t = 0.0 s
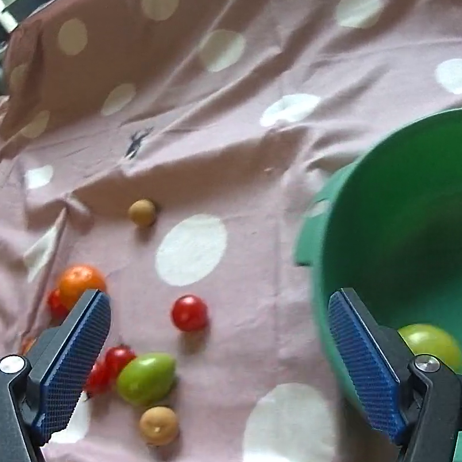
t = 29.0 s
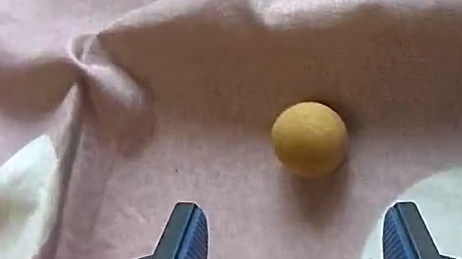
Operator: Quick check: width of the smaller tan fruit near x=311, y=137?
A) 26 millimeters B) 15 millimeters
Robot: A
